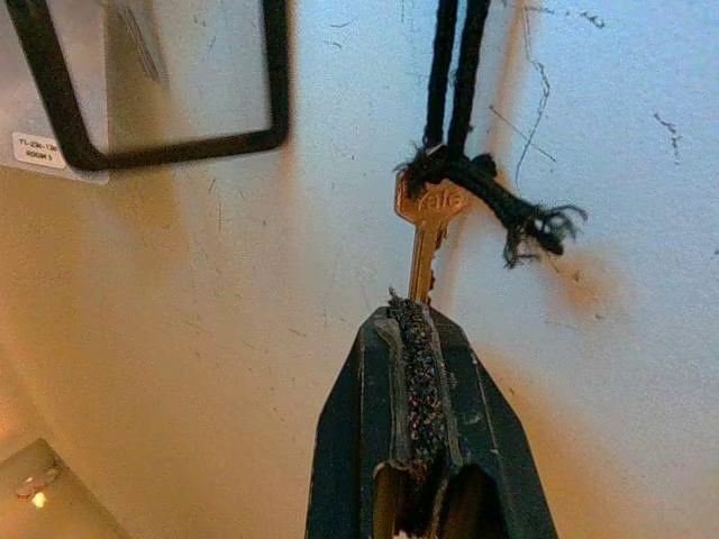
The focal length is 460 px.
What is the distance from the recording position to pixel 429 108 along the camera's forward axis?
0.116m

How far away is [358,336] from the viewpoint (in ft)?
0.296

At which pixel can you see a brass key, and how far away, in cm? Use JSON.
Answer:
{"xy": [426, 230], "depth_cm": 11.2}

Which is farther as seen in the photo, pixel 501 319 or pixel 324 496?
pixel 501 319

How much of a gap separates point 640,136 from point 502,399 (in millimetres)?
63

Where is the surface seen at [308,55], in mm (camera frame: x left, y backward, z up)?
(15, -135, 63)

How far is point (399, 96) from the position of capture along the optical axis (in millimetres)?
122

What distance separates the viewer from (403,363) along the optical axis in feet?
0.265

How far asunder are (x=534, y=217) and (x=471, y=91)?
0.034m

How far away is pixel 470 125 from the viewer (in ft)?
0.368

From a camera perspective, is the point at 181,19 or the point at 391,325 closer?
the point at 391,325

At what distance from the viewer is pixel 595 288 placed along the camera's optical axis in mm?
113

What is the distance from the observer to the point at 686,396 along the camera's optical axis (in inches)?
4.45

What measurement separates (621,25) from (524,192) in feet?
0.127

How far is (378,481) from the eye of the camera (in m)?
0.068

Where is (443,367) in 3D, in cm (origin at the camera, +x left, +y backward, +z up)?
(-1.5, -8.0, -1.8)

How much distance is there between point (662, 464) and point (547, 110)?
0.101m

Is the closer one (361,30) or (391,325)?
(391,325)
